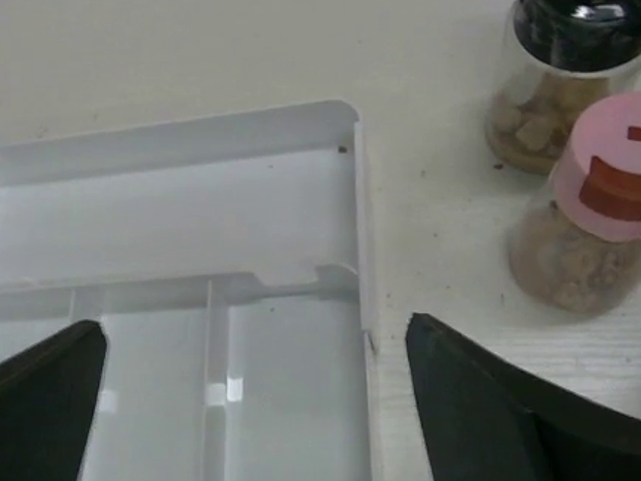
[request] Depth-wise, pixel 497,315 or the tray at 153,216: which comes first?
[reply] pixel 497,315
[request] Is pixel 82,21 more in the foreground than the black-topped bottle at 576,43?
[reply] nope
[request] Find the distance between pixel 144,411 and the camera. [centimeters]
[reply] 31.0
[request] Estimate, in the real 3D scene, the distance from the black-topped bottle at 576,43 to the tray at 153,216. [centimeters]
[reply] 24.8
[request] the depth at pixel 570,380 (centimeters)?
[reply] 28.9
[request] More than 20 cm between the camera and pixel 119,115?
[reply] yep
